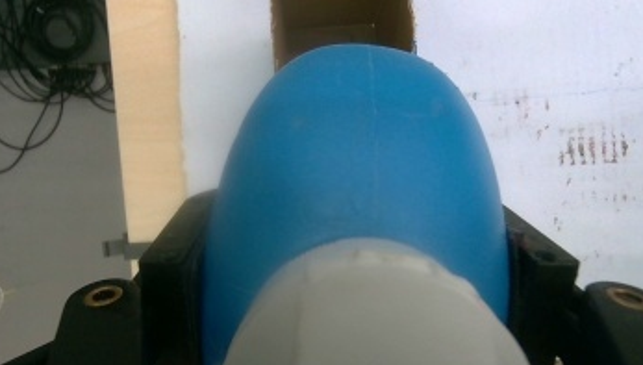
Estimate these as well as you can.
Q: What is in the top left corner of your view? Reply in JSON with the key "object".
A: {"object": "tangled black cables"}
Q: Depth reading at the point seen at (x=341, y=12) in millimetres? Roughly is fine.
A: Around 398 mm.
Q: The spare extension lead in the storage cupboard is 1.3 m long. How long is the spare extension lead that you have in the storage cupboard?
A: The spare extension lead is 1.3 m long.
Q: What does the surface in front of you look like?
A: It is a pale, white-covered surface with a light wooden strip along its left edge and some dark marks on the right.
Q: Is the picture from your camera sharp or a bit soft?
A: It is a bit soft and grainy, though the main shapes are still clear.
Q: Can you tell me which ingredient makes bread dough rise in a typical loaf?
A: Yeast
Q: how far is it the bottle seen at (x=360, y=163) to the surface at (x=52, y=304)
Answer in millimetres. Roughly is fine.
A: Around 1401 mm.
